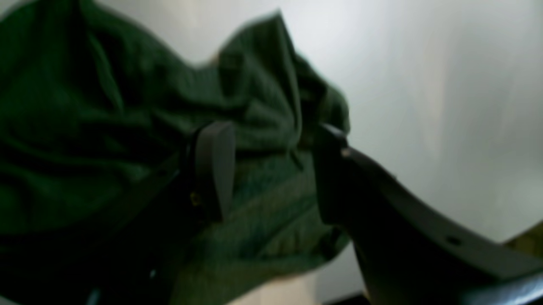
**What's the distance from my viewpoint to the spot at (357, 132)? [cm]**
22.1

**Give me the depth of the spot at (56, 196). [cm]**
13.5

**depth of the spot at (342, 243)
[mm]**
207

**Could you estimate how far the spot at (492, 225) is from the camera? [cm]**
31.5

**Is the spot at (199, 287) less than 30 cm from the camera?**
yes

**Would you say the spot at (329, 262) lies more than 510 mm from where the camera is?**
no

